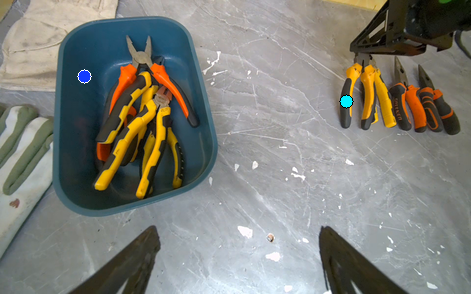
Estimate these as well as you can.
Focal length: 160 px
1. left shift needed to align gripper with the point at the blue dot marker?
Yes
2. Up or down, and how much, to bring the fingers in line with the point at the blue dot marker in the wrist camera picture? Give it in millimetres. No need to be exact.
Target offset 61mm up.
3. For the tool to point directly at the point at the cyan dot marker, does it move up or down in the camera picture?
Shift up, then it points at the point at the cyan dot marker.
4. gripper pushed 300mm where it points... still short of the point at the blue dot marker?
No
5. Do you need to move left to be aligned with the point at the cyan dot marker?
No
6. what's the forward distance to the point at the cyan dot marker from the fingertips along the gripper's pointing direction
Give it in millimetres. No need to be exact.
238mm forward.
